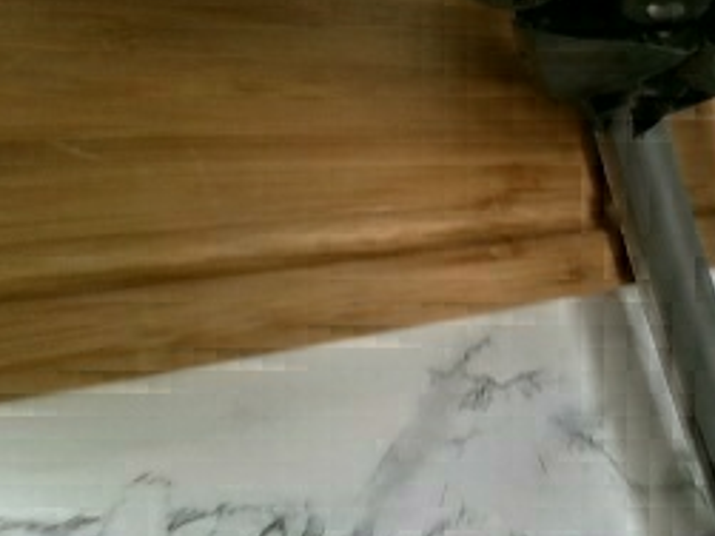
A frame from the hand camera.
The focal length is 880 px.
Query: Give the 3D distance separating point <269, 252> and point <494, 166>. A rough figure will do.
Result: 2 inches
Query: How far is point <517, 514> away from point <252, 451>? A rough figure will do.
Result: 3 inches
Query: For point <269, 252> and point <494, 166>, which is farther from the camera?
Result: point <494, 166>
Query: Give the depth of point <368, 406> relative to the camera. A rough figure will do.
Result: 7 inches
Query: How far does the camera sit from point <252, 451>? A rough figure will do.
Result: 7 inches
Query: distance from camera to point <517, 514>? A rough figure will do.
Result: 8 inches
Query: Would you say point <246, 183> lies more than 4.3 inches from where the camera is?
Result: yes
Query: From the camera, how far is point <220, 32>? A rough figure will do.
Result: 7 inches
